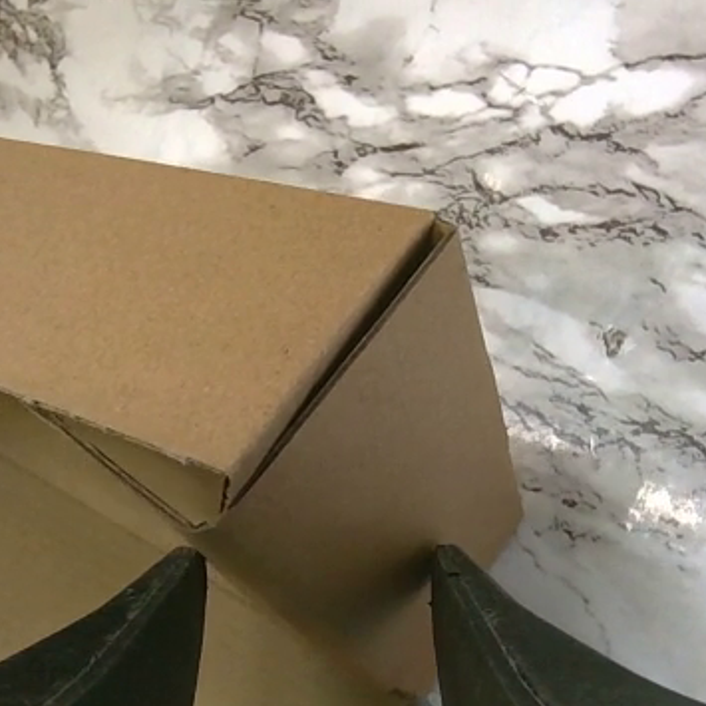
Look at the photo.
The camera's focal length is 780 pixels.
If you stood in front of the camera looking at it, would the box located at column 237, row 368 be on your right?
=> Yes
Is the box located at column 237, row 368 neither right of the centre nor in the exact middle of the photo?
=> Yes
